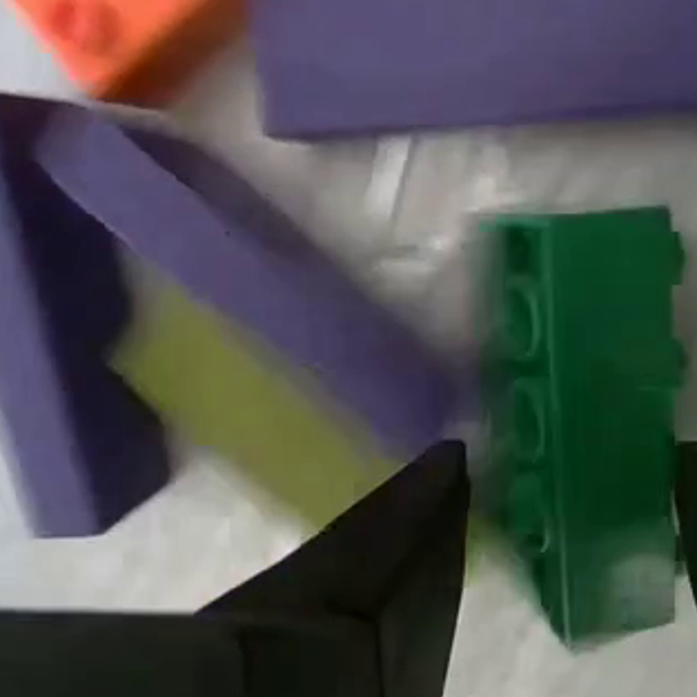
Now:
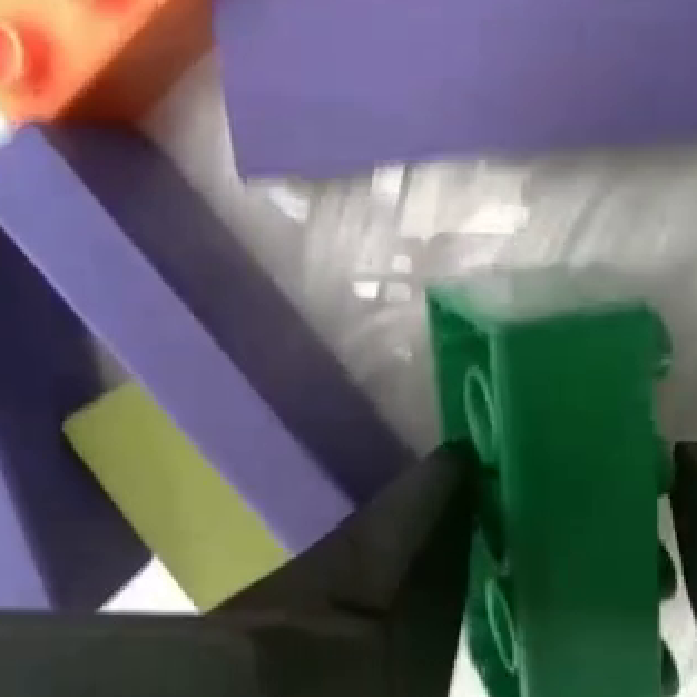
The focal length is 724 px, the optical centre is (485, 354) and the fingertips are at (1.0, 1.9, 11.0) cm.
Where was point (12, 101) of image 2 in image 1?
[80, 59]
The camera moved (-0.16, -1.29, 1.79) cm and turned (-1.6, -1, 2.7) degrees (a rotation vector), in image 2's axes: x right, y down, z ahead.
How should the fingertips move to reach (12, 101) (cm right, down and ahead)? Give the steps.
In image 1: (80, 59)
Lens distortion: small
Corrected for the turn = (80, 59) rotated by (1.6, 1, -2.7) degrees = (78, 57)
Parallax in x = 78 - 12 = 66 px
Pixels from centre = 78 - 485 = -407 px
Depth = (focal length * move right - pixels from centre * move ahead) / parallax = (724 * (-0.16) - (-407) * 1.79) / 66 = (-115.84 - (-728.53)) / 66 = 612.69 / 66 = 9.3 cm
Right of the camera = (x - centre x) * depth / focal length = (12 - 485) * 9.3 / 724 = -6.1 cm
Down from the camera = (y - centre y) * depth / focal length = (101 - 354) * 9.3 / 724 = -3.2 cm
Offset = (right, down, depth) - fingertips = (-6.1, -3.2, 9.3) - (1.0, 1.9, 11.0) = (-7.1, -5.1, -1.7) cm
Is that point where the fingertips would close? no
